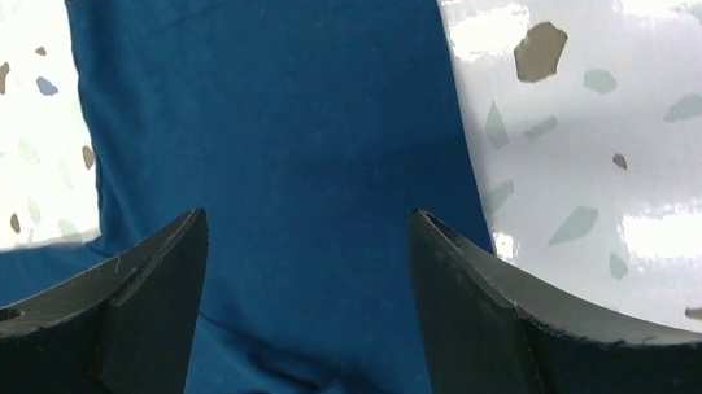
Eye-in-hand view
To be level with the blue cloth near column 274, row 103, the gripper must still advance 7 centimeters.
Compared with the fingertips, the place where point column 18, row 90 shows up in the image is higher.
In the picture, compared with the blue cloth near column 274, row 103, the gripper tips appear lower.
